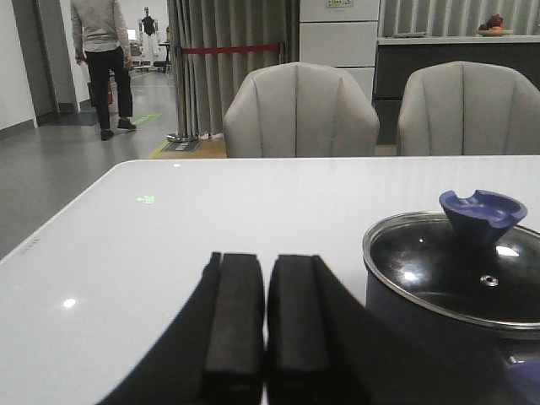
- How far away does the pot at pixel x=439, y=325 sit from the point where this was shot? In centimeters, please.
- 27.2 cm.
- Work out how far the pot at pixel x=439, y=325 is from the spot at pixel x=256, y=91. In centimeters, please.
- 113.3 cm.
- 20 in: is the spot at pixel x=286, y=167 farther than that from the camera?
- Yes.
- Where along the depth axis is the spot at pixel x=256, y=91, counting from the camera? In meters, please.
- 1.325 m.
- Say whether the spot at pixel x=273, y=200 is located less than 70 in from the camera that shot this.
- Yes.
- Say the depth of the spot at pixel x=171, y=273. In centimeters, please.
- 48.4 cm.
